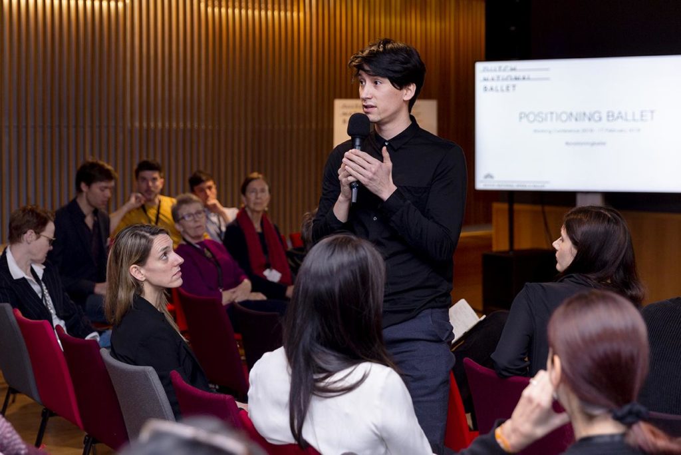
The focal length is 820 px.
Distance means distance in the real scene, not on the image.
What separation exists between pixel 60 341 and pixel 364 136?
1.94 metres

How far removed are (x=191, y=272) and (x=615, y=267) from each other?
342 cm

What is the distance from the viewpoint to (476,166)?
6996 mm

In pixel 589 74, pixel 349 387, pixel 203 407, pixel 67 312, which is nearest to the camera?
pixel 349 387

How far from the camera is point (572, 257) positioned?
2943mm

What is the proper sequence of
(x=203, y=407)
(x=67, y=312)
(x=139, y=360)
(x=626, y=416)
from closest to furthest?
1. (x=626, y=416)
2. (x=203, y=407)
3. (x=139, y=360)
4. (x=67, y=312)

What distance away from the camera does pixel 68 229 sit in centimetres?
608

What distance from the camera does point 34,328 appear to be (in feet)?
11.6

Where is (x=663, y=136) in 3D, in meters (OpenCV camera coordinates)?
(2.45, -0.69, 6.21)

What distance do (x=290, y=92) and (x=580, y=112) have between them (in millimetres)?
4192

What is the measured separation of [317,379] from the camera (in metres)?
1.94

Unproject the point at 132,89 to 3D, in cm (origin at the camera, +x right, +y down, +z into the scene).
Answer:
(-226, -149, 888)

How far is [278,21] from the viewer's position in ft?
31.7

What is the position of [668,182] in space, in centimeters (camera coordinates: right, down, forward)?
(250, -34, 623)

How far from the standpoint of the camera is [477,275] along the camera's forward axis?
10.2 meters

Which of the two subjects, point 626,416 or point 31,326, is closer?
point 626,416

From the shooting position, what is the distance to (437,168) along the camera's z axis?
2553mm

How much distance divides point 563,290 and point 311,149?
24.3 feet

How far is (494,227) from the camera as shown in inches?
335

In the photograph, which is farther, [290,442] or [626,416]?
[290,442]

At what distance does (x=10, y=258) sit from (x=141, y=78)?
477 centimetres

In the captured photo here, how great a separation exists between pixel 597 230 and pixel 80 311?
324 centimetres
